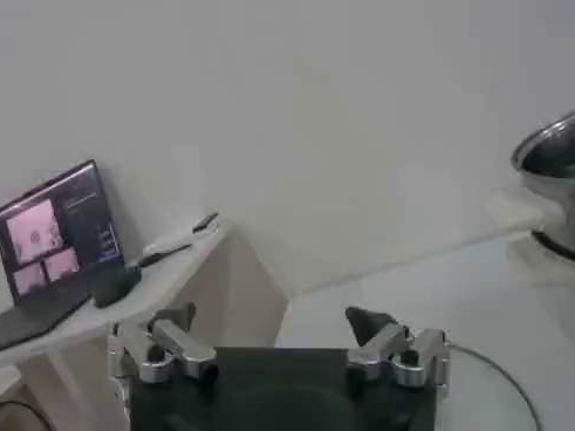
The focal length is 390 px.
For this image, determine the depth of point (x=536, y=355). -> about 45.6 centimetres
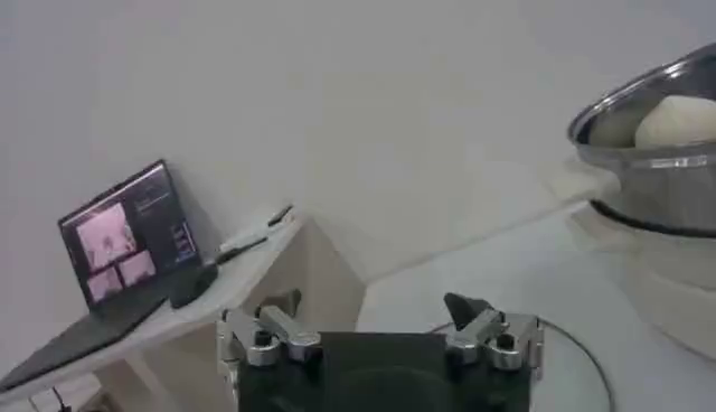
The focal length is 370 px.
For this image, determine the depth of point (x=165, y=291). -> about 71.0 centimetres
